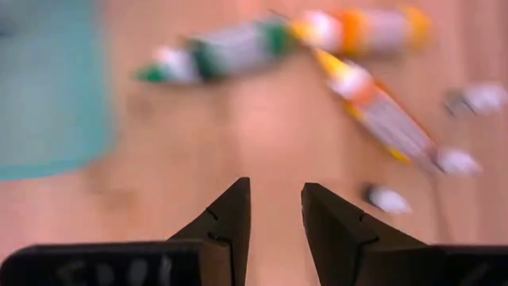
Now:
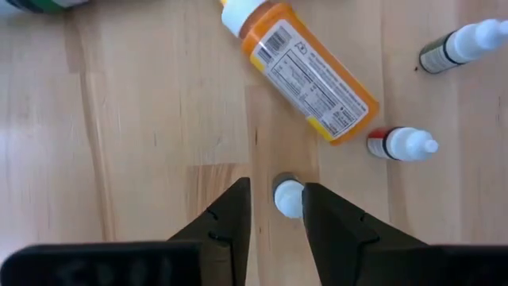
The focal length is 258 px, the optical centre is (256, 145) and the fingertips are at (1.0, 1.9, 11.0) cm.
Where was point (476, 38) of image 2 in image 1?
[489, 101]
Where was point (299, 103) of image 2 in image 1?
[387, 139]
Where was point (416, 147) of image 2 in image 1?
[466, 168]
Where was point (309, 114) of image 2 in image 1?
[393, 146]
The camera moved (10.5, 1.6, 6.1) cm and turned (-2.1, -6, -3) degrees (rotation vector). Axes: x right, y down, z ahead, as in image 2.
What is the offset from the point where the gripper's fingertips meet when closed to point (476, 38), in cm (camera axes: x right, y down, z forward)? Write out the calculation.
In image 1: (489, 101)
Lens distortion: small
Without the rotation = (489, 101) rotated by (2.1, 6, 3) degrees = (548, 100)
Parallax in x = 548 - 476 = 72 px
Pixels from centre = 548 - 256 = 292 px
Depth = (focal length * move right - pixels from centre * move ahead) / parallax = (258 * 10.5 - 292 * 6.1) / 72 = (2709 - 1781.2) / 72 = 927.8 / 72 = 12.9 cm
Right of the camera ≈ 11.2 cm
Down from the camera ≈ -5.4 cm
From the fingertips = (right, down, depth) - fingertips = (11.2, -5.4, 12.9) - (1.0, 1.9, 11.0) = (10.2, -7.3, 1.9) cm
Between the fingers? no
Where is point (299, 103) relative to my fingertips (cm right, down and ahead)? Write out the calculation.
In image 1: (387, 139)
Lens distortion: small
Without the rotation = (387, 139) rotated by (2.1, 6, 3) degrees = (424, 137)
Parallax in x = 424 - 299 = 125 px
Pixels from centre = 424 - 256 = 168 px
Depth = (focal length * move right - pixels from centre * move ahead) / parallax = (258 * 10.5 - 168 * 6.1) / 125 = (2709 - 1024.8) / 125 = 1684.2 / 125 = 13.5 cm
Right of the camera = (x - centre x) * depth / focal length = (299 - 256) * 13.5 / 258 = 2.2 cm
Down from the camera = (y - centre y) * depth / focal length = (103 - 145) * 13.5 / 258 = -2.2 cm
From the fingertips = (right, down, depth) - fingertips = (2.2, -2.2, 13.5) - (1.0, 1.9, 11.0) = (1.2, -4.1, 2.5) cm
Between the fingers? no
